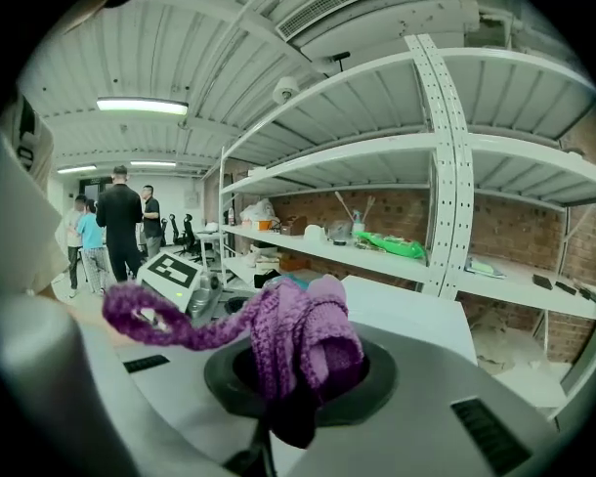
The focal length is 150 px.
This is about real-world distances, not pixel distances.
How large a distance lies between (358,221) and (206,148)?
4133 millimetres

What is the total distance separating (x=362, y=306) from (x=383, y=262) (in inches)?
10.18

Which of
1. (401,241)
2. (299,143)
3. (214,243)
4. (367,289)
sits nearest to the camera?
(367,289)

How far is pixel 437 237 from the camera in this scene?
33.0 cm

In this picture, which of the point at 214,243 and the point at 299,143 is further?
the point at 214,243

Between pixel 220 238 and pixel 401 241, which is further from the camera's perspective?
pixel 220 238

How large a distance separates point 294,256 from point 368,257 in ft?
4.153

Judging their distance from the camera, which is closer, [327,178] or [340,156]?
[340,156]

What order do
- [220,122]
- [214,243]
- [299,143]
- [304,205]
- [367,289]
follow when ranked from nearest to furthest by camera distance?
[367,289] < [299,143] < [304,205] < [220,122] < [214,243]

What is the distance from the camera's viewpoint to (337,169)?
80.2 centimetres

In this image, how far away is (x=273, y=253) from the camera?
5.581 ft

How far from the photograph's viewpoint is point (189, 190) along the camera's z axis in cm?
467.1

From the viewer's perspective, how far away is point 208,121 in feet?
6.705

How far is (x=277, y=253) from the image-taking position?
5.482ft

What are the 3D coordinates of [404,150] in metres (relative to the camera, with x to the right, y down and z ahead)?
(0.341, -0.292, 0.376)

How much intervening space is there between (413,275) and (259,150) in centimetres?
164.8

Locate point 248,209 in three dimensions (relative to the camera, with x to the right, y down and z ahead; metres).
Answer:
(-0.574, -0.337, 1.663)

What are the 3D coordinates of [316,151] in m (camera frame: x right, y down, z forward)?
(0.176, -0.880, 1.359)

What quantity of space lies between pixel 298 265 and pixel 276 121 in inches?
51.51

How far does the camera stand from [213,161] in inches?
156.11

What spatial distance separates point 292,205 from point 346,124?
1.002 meters

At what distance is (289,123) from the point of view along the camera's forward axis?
0.958 m

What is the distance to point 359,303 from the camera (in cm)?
26.9
